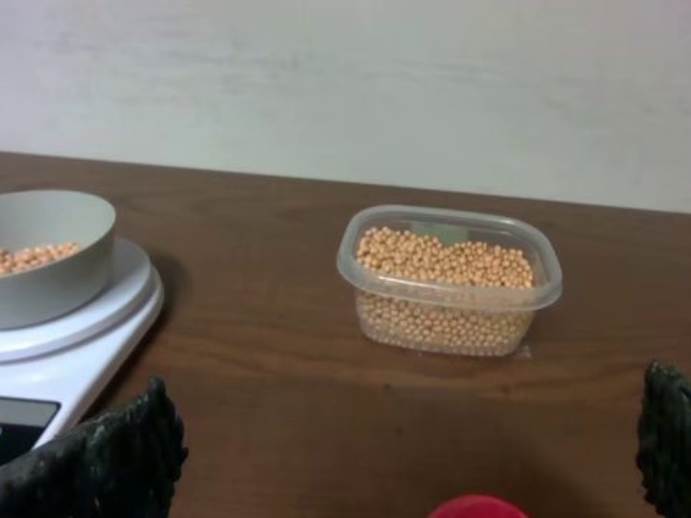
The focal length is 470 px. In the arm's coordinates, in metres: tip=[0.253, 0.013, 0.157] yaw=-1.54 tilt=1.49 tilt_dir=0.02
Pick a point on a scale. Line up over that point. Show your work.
Scale: pixel (25, 374)
Spot straight below the gripper: below the image
Error right in the image ≈ -0.212 m
Error up in the image ≈ 0.139 m
Image right, in the arm's axes = (cos(yaw), sin(yaw)) = (cos(-1.54), sin(-1.54)) = (0.031, -1.000)
Image up, in the arm's axes = (-sin(yaw), cos(yaw)) = (1.000, 0.031)
Move = error right * image right + error up * image up = -0.212 * (0.031, -1.000) + 0.139 * (1.000, 0.031) = (0.132, 0.216) m
Target = tip + move = (0.253, 0.013) + (0.132, 0.216) = (0.385, 0.229) m
Length of the move = sqrt(0.132^2 + 0.216^2) = 0.253 m
Already lined up (within 0.02 m)? 0.253 >= 0.02, so no
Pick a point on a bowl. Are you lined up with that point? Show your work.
Bowl: pixel (35, 217)
Spot straight below the gripper: below the image
Error right in the image ≈ -0.262 m
Error up in the image ≈ 0.244 m
Image right, in the arm's axes = (cos(yaw), sin(yaw)) = (cos(-1.54), sin(-1.54)) = (0.031, -1.000)
Image up, in the arm's axes = (-sin(yaw), cos(yaw)) = (1.000, 0.031)
Move = error right * image right + error up * image up = -0.262 * (0.031, -1.000) + 0.244 * (1.000, 0.031) = (0.236, 0.270) m
Target = tip + move = (0.253, 0.013) + (0.236, 0.270) = (0.489, 0.283) m
Length of the move = sqrt(0.236^2 + 0.270^2) = 0.359 m
Lined up (within 0.02 m)? 0.359 >= 0.02, so no
